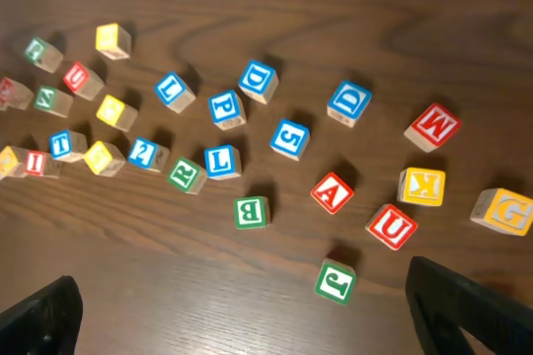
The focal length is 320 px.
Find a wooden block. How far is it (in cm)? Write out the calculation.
Location: (259, 82)
Endpoints: (251, 96), (267, 65)
Size in pixels = sqrt((267 - 251)**2 + (96 - 65)**2) = 35 px
Physical size ~ 3.5 cm
Depth = focal length * physical size / size in pixels = 320 * 3.5 / 35 = 32.0 cm
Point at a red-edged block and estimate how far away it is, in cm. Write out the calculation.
Location: (331, 192)
Endpoints: (320, 181), (343, 204)
Size in pixels = sqrt((343 - 320)**2 + (204 - 181)**2) = 33 px
Physical size ~ 3.0 cm
Depth = focal length * physical size / size in pixels = 320 * 3.0 / 33 = 29.1 cm
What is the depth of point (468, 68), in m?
0.305
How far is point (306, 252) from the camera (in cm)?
32.9
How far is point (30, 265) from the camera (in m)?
0.426
